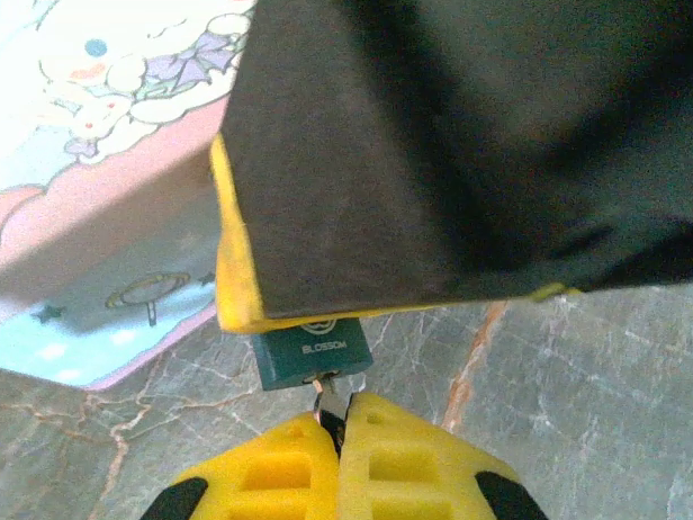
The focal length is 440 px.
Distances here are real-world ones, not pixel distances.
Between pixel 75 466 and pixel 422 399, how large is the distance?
111 millimetres

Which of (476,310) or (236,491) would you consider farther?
(476,310)

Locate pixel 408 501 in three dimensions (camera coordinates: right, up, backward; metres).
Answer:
(0.008, -0.032, -0.058)

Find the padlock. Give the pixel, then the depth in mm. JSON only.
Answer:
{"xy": [312, 357], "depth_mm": 85}

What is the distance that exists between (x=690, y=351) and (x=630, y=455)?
0.128ft

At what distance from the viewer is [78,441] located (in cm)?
14.0

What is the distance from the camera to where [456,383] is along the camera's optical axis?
0.459ft

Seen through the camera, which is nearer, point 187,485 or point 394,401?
point 187,485

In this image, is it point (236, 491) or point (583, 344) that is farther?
point (583, 344)

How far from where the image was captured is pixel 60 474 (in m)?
0.14

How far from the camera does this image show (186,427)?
0.458 ft

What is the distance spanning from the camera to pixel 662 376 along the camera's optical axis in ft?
0.45

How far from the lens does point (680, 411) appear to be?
0.13m

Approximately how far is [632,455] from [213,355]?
0.13 m

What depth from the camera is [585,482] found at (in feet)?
0.41

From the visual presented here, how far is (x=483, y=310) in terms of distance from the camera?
0.15 meters

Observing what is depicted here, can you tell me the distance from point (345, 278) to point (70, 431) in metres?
0.14

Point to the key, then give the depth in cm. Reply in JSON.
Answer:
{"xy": [330, 400], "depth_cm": 8.7}

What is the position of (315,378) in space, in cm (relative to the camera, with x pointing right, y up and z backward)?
(-0.6, -2.4, -8.9)
